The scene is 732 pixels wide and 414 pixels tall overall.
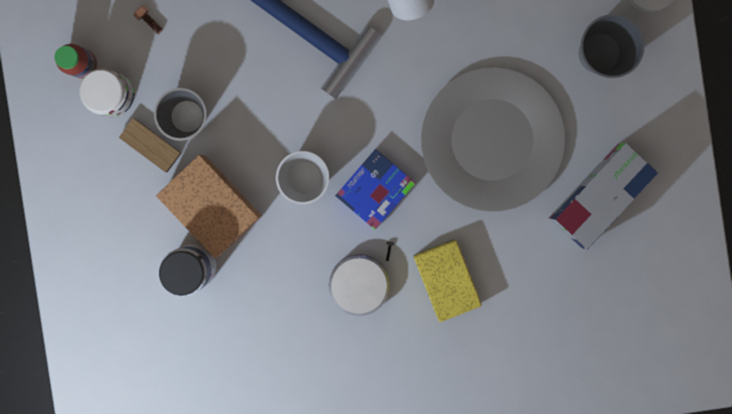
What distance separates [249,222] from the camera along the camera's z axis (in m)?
2.061

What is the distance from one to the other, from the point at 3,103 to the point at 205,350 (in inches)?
35.27

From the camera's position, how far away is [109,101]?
2044mm

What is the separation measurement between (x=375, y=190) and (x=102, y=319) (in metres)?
0.430

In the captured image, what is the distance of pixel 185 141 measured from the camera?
7.030 ft

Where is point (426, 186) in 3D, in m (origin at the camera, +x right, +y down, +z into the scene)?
(0.086, -0.029, 2.144)

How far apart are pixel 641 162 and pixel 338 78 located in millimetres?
433

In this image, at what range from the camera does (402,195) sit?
6.944ft

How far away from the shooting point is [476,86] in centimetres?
213.0

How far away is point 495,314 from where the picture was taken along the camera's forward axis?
2.148 m

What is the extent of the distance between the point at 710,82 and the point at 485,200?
861 mm

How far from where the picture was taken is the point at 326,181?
2.066 meters

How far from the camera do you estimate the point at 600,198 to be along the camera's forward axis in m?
2.069

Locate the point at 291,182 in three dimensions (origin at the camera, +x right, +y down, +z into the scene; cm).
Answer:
(-10.5, -3.5, 214.0)
